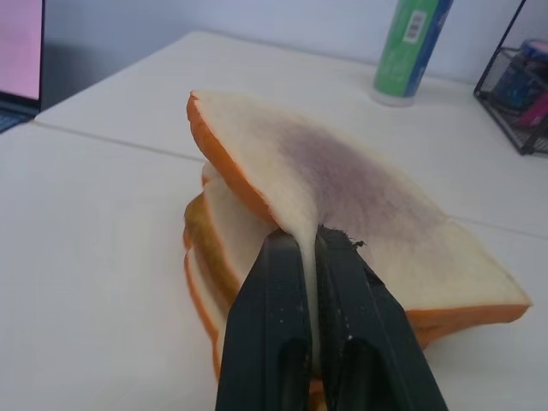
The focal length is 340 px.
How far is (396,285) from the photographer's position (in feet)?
0.362

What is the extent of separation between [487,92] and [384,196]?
1.542 feet

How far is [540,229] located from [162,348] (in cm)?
29.7

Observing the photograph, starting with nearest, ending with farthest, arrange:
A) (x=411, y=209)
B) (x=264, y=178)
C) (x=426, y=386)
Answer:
(x=426, y=386) < (x=264, y=178) < (x=411, y=209)

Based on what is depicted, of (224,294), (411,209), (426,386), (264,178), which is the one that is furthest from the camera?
(411,209)

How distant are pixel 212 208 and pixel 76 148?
207 millimetres

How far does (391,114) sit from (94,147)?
340 mm

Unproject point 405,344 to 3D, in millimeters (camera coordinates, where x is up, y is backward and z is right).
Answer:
(-24, -60, 24)

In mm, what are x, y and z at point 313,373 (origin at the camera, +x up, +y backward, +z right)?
(-35, -72, 9)

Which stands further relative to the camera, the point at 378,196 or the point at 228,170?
the point at 378,196

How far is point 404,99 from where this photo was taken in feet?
1.411

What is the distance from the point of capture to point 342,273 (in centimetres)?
7.1

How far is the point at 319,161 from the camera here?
0.138m

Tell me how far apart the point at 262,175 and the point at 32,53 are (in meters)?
0.694

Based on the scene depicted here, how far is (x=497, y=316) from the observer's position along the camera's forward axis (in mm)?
124

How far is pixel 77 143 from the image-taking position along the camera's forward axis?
0.290m

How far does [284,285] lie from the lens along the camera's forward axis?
0.069 meters

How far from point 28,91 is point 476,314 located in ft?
2.513

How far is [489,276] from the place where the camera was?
133mm

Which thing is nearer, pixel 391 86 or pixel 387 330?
pixel 387 330

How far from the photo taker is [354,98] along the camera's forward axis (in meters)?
0.454

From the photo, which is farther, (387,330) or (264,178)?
(264,178)

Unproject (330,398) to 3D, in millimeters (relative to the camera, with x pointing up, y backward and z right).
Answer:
(-38, -67, 12)
